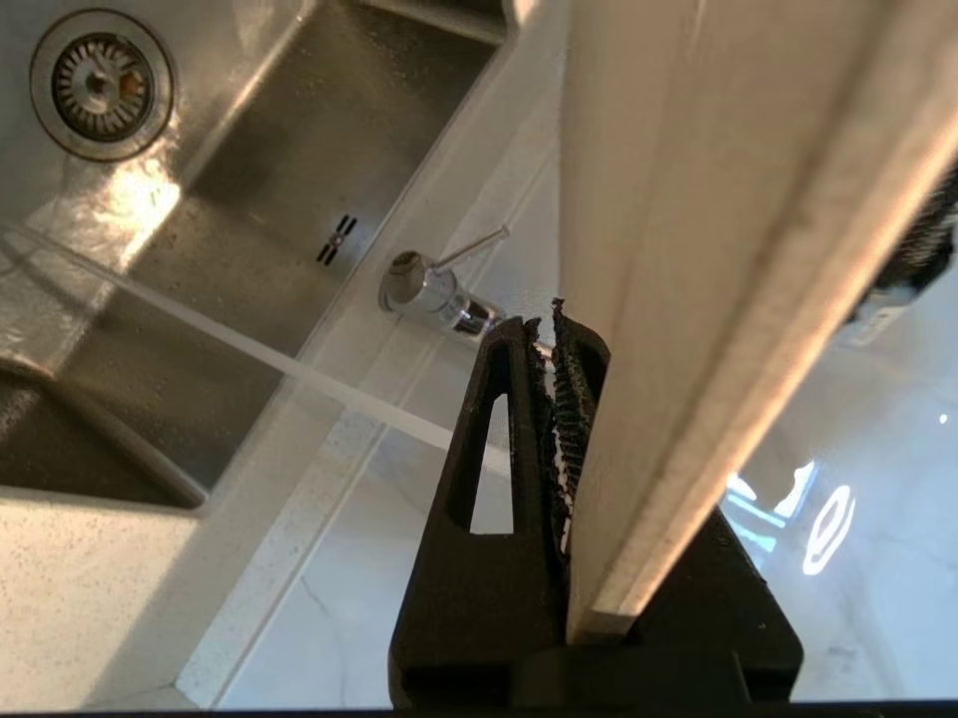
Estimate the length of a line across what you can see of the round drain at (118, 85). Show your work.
Actual size ~ 11.0 cm
Edge pixels: (31, 85), (172, 85)
Size in pixels = 172 - 31 = 141 px
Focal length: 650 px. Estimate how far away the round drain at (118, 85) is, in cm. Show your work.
Distance from the camera = focal length * actual size / size in pixels = 650 * 11.0 / 141 = 50.7 cm
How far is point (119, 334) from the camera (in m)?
0.57
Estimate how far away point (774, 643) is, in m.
0.07
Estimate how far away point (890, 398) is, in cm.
58.5
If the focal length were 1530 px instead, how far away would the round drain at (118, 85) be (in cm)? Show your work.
Distance from the camera = focal length * actual size / size in pixels = 1530 * 11.0 / 141 = 119.4 cm
